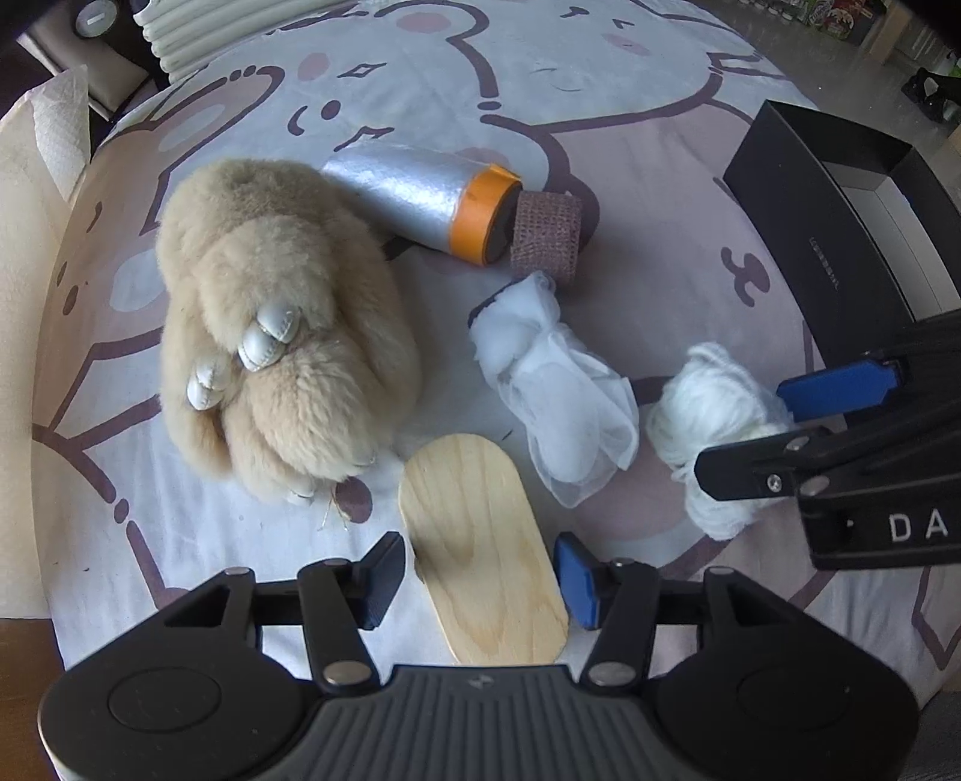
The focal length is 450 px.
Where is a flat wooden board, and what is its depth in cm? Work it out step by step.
Pixel: (481, 559)
Opposite edges: (418, 576), (541, 535)
Size in pixels = sqrt((541 - 418)**2 + (576 - 535)**2) = 130 px
True size ~ 4.2 cm
Distance from the camera = focal length * true size / size in pixels = 450 * 4.2 / 130 = 14.5 cm
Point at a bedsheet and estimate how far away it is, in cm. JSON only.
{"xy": [631, 150], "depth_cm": 21.9}
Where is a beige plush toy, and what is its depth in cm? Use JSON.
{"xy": [275, 324], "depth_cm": 12.7}
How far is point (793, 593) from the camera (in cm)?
16.3
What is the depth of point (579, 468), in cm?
13.9
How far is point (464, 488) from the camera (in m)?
0.14
